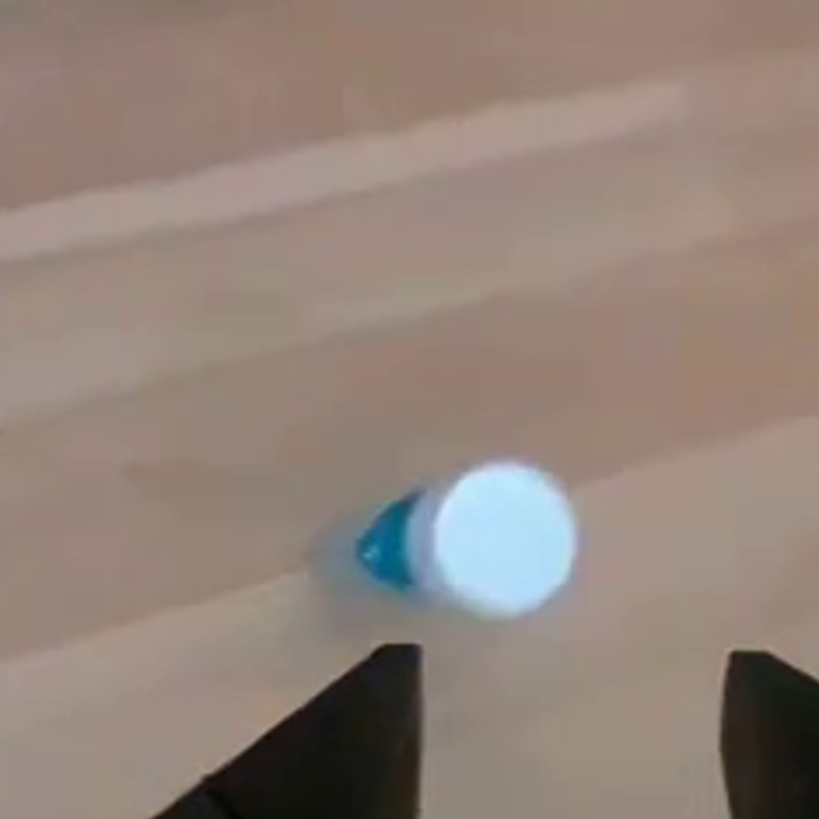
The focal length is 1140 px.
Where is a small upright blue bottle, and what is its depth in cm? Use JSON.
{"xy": [463, 544], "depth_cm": 16.9}
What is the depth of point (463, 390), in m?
0.266
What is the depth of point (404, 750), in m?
0.087
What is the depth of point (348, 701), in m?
0.090
